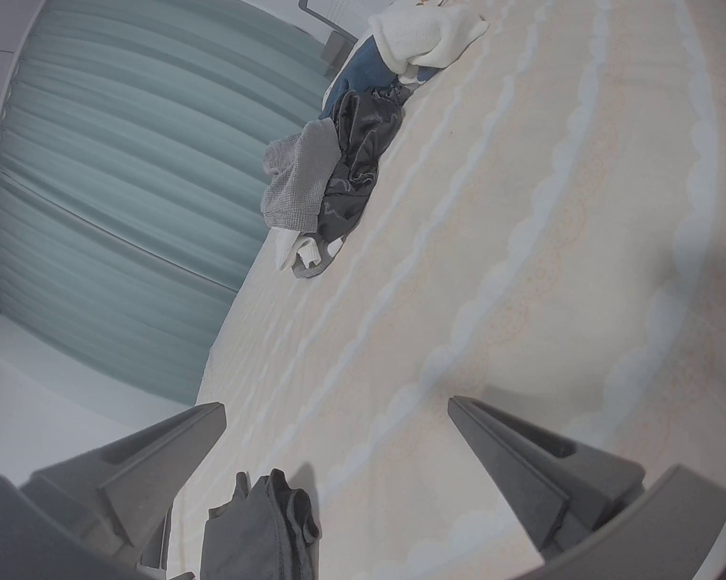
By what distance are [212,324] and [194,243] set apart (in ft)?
2.23

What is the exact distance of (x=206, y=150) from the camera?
1.13m

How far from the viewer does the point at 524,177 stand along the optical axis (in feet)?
0.42

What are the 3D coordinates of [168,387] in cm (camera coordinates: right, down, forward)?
(-187.8, 98.3, 186.5)

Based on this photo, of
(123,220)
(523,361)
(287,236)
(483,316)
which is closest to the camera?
(523,361)

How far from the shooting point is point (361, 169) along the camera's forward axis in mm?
319

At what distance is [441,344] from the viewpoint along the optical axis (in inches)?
5.41

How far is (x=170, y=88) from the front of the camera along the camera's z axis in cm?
85.9

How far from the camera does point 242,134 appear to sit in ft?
3.78

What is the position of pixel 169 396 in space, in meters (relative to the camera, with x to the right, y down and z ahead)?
(-1.933, 1.111, 1.918)

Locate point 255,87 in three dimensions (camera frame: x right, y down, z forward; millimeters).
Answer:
(-570, -1142, 1041)

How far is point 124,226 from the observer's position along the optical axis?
1145 millimetres

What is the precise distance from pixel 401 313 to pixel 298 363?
0.525 ft

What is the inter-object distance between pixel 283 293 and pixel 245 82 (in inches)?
54.46

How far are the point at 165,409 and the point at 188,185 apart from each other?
7.167ft

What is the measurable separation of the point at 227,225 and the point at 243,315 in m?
0.93

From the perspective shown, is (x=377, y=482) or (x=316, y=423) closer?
(x=377, y=482)

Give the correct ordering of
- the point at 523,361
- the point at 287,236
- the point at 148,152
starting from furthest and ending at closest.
the point at 148,152 > the point at 287,236 > the point at 523,361

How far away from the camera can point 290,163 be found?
0.31 meters

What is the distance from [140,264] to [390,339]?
6.379ft

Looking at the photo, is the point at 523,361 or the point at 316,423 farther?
the point at 316,423

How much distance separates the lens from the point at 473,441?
77 millimetres

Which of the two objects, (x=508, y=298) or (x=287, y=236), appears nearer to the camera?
(x=508, y=298)
